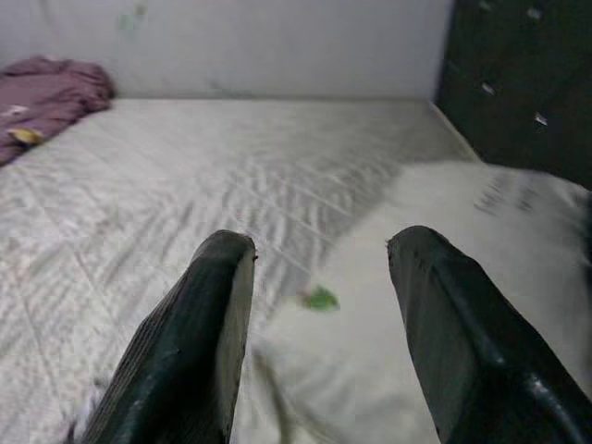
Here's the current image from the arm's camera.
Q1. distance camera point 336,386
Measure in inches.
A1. 14.6 in.

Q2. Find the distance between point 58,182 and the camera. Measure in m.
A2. 0.941 m.

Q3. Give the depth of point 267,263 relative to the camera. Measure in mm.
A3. 684 mm.

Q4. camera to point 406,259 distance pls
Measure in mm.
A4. 95 mm.

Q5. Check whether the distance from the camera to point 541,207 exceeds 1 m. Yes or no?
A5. No.

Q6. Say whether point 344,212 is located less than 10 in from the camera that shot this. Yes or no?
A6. No.

